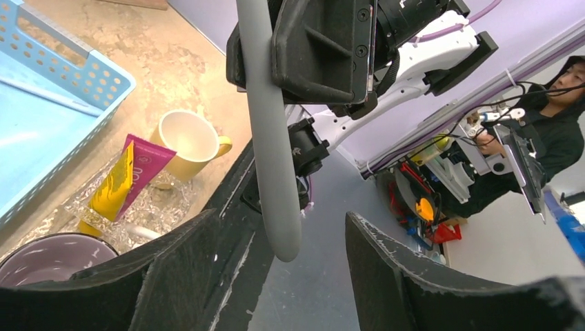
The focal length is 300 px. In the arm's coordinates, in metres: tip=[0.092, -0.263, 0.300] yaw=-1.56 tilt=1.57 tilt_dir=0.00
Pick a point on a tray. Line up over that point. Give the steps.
Tray: at (47, 131)
Spot straight below the gripper: (116, 328)
Offset right in the image ~ -0.159 m
Offset up in the image ~ 0.200 m
Image right, in the arm's axes = (cos(yaw), sin(yaw)) = (cos(-1.56), sin(-1.56)) = (0.011, -1.000)
Image up, in the arm's axes = (-sin(yaw), cos(yaw)) = (1.000, 0.011)
Move = offset right * image right + offset up * image up = -0.159 * (0.011, -1.000) + 0.200 * (1.000, 0.011) = (0.198, 0.161) m
Goal = tip + move = (0.092, -0.263) + (0.198, 0.161) = (0.290, -0.102) m
Length of the move = sqrt(0.198**2 + 0.161**2) = 0.255 m
Lined up to begin with (within 0.02 m)? 0.255 >= 0.02, so no
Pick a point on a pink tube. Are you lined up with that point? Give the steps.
Pink tube: at (153, 156)
Spot straight below the gripper: (116, 328)
Offset right in the image ~ -0.049 m (as if seen from straight overhead; perspective puts the point's pixel right of the landing spot)
Offset up in the image ~ 0.122 m
Image right, in the arm's axes = (cos(yaw), sin(yaw)) = (cos(-1.56), sin(-1.56)) = (0.011, -1.000)
Image up, in the arm's axes = (-sin(yaw), cos(yaw)) = (1.000, 0.011)
Move = offset right * image right + offset up * image up = -0.049 * (0.011, -1.000) + 0.122 * (1.000, 0.011) = (0.121, 0.050) m
Goal = tip + move = (0.092, -0.263) + (0.121, 0.050) = (0.213, -0.213) m
Length of the move = sqrt(0.121**2 + 0.050**2) = 0.131 m
Lined up (within 0.02 m)? 0.131 >= 0.02, so no
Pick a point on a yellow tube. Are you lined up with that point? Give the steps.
Yellow tube: at (108, 198)
Spot straight below the gripper: (116, 328)
Offset right in the image ~ -0.067 m
Offset up in the image ~ 0.082 m
Image right, in the arm's axes = (cos(yaw), sin(yaw)) = (cos(-1.56), sin(-1.56)) = (0.011, -1.000)
Image up, in the arm's axes = (-sin(yaw), cos(yaw)) = (1.000, 0.011)
Move = offset right * image right + offset up * image up = -0.067 * (0.011, -1.000) + 0.082 * (1.000, 0.011) = (0.081, 0.068) m
Goal = tip + move = (0.092, -0.263) + (0.081, 0.068) = (0.173, -0.195) m
Length of the move = sqrt(0.081**2 + 0.068**2) = 0.106 m
Lined up (within 0.02 m)? 0.106 >= 0.02, so no
